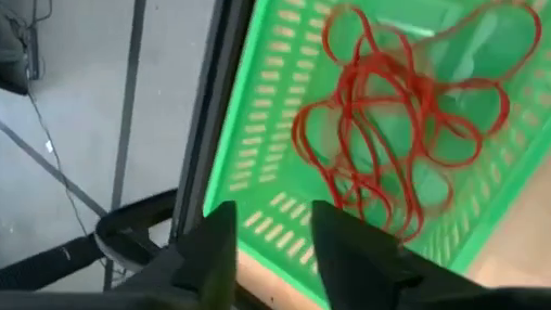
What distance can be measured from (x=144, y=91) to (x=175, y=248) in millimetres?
1554

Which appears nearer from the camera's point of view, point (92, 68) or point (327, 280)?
point (327, 280)

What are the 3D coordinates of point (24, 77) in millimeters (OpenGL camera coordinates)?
(-1519, 470, -2002)

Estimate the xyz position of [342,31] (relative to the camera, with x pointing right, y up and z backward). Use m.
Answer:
(0.033, 0.061, -0.177)

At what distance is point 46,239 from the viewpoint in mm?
2344

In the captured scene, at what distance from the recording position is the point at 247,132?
0.554 feet

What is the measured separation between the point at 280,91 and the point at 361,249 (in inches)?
4.46

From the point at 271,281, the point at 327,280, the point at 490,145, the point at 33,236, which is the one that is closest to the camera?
the point at 327,280

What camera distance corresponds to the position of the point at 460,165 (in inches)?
6.45

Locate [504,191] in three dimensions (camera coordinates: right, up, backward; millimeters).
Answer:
(71, -11, -114)

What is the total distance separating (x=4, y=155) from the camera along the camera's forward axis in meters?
2.435

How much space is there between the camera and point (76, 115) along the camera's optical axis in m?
1.821

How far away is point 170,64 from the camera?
54.16 inches

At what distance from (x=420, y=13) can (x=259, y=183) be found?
11.3 cm

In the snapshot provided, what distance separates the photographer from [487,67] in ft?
0.501

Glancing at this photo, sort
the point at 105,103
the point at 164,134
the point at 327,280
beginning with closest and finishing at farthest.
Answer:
1. the point at 327,280
2. the point at 164,134
3. the point at 105,103

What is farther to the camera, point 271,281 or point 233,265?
point 271,281

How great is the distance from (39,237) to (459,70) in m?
2.933

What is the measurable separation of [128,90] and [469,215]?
5.333ft

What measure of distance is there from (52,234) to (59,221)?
170 millimetres

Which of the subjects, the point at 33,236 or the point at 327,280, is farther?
the point at 33,236

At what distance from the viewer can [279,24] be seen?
0.149 meters

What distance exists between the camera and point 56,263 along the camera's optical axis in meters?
1.422
